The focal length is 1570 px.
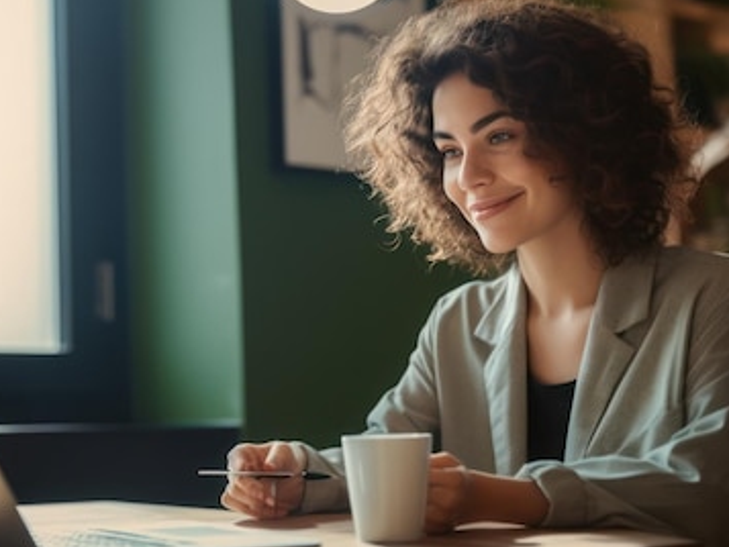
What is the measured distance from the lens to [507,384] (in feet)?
6.58

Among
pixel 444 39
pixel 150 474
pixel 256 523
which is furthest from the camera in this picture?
pixel 150 474

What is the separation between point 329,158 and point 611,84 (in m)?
1.13

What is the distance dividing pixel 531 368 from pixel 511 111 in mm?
335

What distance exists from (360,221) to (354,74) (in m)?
0.31

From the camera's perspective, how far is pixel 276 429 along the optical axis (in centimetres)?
308

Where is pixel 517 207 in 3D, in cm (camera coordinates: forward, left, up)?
(203, -20, 9)

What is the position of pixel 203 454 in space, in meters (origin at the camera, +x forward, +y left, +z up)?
(2.98, 0.31, -0.34)

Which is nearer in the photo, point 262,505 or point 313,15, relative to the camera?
point 262,505

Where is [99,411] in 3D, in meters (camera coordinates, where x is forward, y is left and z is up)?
(3.19, 0.54, -0.28)

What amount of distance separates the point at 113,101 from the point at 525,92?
1429 millimetres

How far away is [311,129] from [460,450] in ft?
4.04

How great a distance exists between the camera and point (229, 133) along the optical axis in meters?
3.04

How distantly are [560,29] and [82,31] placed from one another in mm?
1394

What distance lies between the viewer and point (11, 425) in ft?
9.72

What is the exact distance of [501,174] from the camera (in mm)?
2029

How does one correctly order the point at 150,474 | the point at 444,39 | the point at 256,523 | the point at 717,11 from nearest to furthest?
the point at 256,523 < the point at 444,39 < the point at 150,474 < the point at 717,11

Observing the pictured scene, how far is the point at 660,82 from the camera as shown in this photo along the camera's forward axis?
2.33m

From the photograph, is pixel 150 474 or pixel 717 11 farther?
pixel 717 11

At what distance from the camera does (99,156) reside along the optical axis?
10.6 ft

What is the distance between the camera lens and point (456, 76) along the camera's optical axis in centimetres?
212

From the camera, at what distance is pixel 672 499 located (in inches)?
59.9

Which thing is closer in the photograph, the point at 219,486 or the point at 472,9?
the point at 472,9
